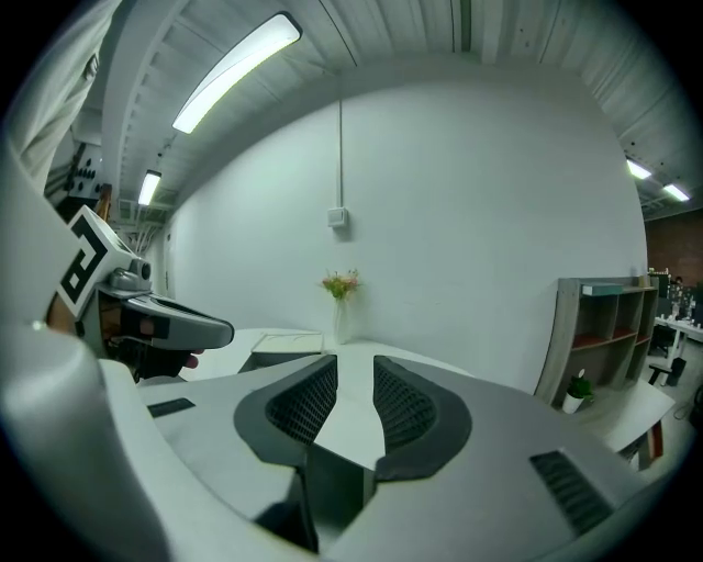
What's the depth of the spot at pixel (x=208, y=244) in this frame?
approximately 1.338 metres
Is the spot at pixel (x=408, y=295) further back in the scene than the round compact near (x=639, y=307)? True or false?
no round compact in this image
